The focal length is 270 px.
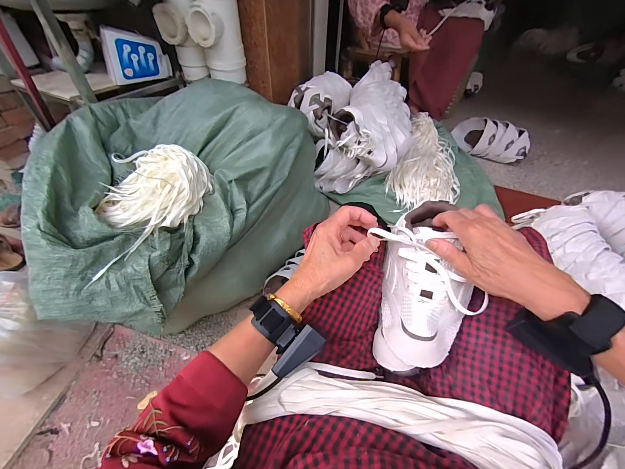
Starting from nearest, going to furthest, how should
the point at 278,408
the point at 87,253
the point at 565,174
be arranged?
the point at 278,408, the point at 87,253, the point at 565,174

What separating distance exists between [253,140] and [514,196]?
0.925 m

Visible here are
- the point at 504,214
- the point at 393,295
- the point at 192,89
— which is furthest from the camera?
the point at 504,214

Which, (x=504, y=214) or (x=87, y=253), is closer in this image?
(x=87, y=253)

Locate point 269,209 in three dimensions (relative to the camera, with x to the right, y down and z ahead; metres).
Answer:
(-0.113, -0.066, 0.709)

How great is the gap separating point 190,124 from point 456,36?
108.6cm

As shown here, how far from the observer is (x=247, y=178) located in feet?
2.131

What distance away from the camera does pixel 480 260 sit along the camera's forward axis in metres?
0.293

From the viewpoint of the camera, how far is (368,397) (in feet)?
1.044

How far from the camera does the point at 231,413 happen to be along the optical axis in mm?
292

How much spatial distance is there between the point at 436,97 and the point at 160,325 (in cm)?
134.8

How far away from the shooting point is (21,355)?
59.5cm

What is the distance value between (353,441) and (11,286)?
30.48 inches

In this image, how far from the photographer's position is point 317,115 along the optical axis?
2.601ft

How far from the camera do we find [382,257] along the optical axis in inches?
16.17

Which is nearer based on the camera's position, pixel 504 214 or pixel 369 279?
pixel 369 279

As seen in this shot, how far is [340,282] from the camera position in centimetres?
33.0

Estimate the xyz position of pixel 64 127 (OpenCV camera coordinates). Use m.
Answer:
(-0.595, -0.257, 0.642)

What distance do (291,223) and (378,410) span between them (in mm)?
536

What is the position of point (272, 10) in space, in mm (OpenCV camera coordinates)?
(-121, -665, 799)

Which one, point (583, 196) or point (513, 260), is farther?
point (583, 196)

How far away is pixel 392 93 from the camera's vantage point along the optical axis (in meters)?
0.964

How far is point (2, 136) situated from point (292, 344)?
141.6 cm
